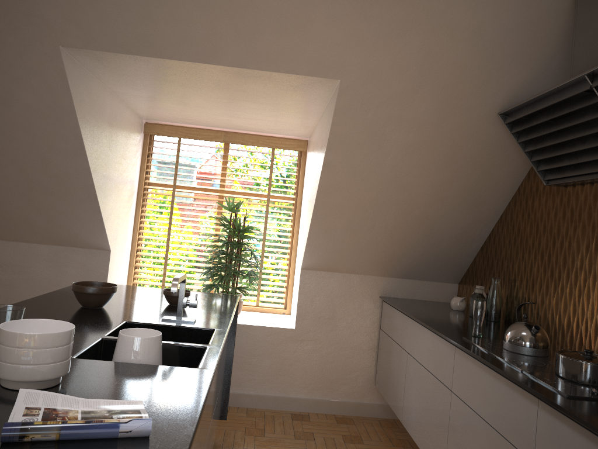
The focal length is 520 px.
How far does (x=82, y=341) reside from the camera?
1.83 meters

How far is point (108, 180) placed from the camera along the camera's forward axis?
3.68 metres

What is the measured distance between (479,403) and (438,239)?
1639mm

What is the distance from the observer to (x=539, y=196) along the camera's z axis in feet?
9.89

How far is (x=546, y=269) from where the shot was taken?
2.86m

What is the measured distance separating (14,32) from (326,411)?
3.26 meters

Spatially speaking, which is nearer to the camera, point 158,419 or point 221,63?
point 158,419

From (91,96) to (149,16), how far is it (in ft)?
2.98

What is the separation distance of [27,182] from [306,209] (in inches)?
77.8

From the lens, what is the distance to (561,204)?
9.14 feet

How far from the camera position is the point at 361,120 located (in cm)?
293

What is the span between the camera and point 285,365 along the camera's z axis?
398cm

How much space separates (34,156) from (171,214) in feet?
4.74

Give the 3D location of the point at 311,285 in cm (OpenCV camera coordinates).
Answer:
(10, 64, 402)

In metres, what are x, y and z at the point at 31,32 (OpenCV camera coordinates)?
(-1.34, -0.85, 2.59)

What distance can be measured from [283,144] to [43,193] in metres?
1.98

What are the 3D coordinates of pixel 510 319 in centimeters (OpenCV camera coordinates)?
(131, 73, 321)

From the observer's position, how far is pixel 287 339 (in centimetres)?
399

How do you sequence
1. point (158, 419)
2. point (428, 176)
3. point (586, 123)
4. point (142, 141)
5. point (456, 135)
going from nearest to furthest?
point (158, 419) < point (586, 123) < point (456, 135) < point (428, 176) < point (142, 141)

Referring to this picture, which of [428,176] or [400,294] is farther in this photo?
[400,294]

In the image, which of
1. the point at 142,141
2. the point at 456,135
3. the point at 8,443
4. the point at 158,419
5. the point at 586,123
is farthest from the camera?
the point at 142,141

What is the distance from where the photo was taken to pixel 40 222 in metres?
3.70

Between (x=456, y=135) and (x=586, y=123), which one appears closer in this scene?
(x=586, y=123)
